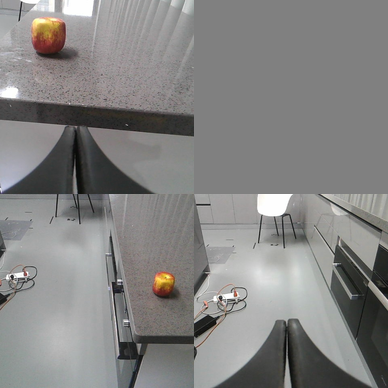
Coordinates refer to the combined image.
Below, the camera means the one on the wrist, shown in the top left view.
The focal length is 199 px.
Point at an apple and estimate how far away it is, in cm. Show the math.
Position in the image: (49, 35)
Edge pixels: (31, 35), (65, 35)
Size in pixels = 65 - 31 = 34 px
Physical size ~ 6.4 cm
Distance from the camera = focal length * physical size / size in pixels = 199 * 6.4 / 34 = 37.5 cm
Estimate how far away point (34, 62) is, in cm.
37.0
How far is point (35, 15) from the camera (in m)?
0.66
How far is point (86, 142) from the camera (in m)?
0.10
